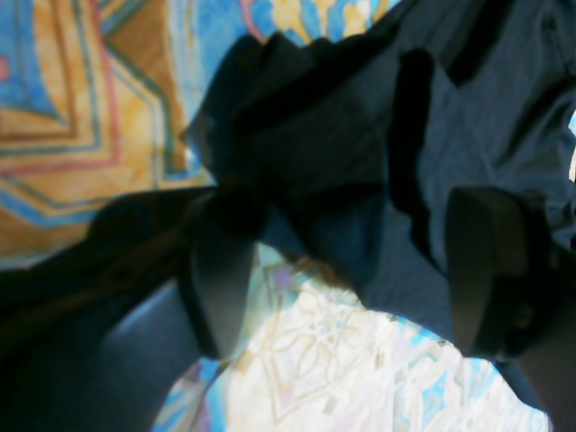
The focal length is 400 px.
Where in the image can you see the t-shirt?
(474, 116)

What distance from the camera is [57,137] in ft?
0.297

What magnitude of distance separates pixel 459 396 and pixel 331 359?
14.2 centimetres

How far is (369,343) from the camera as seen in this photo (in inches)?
6.66

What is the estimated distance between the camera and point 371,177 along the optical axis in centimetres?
13.8

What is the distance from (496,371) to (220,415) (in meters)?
0.249

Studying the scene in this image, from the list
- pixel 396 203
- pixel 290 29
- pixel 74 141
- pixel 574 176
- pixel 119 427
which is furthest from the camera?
pixel 574 176

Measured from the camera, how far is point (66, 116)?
9.1cm

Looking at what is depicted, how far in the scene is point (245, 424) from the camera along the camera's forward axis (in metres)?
0.129

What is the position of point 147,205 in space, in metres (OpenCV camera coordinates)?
(-0.032, -0.002, 0.104)

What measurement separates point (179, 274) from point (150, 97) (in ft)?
0.148

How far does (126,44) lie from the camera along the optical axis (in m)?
0.097

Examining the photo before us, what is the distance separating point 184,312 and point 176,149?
0.043 meters

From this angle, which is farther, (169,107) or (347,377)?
(347,377)

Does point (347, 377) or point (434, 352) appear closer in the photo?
point (347, 377)

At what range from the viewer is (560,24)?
0.258 m

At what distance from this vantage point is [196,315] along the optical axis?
0.272 feet

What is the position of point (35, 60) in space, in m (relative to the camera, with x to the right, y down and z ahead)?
(-0.047, -0.029, 0.087)
